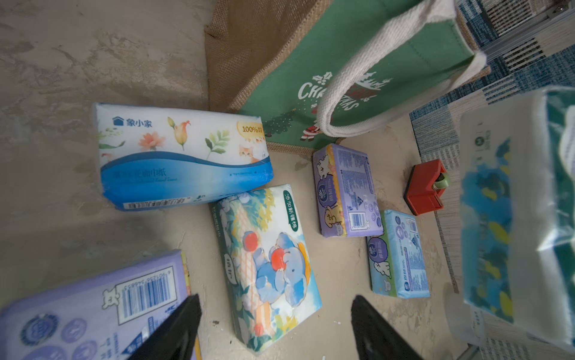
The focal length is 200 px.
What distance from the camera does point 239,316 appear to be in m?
0.199

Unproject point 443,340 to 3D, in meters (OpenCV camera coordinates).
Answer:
(0.375, 0.351, 0.455)

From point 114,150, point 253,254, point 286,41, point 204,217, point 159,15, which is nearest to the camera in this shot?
point 114,150

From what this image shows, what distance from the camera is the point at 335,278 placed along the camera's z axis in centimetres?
32.0

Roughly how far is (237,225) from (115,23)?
267 millimetres

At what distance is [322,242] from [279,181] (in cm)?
11.8

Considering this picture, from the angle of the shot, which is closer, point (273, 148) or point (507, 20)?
point (273, 148)

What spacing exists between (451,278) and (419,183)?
0.284 metres

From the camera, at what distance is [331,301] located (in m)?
0.306

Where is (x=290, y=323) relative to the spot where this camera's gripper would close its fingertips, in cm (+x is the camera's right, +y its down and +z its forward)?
(1.3, 8.9, 10.7)

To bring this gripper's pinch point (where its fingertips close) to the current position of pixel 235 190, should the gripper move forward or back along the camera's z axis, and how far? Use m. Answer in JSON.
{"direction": "forward", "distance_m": 0.092}

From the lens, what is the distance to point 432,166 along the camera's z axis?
0.522 meters

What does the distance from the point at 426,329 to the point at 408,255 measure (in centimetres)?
22.0

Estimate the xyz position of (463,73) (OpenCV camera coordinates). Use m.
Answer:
(0.176, -0.090, 0.190)

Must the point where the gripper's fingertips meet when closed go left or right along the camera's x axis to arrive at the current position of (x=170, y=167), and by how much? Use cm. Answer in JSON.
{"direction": "left", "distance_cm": 8.0}

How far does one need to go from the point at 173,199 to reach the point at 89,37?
0.687 feet

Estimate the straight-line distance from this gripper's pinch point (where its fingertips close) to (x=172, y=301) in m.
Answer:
0.104

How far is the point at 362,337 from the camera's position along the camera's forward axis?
0.090 meters

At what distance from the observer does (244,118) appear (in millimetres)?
192

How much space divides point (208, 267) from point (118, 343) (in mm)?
97

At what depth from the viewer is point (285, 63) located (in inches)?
6.80

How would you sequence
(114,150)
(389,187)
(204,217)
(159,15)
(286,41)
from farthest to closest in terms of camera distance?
(389,187) → (159,15) → (204,217) → (286,41) → (114,150)

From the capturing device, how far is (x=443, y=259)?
54.4 cm

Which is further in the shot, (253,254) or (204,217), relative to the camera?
(204,217)

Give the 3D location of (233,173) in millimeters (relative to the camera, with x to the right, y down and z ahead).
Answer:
(-39, -1, 176)

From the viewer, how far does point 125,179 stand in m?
0.133

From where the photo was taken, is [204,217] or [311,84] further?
[204,217]
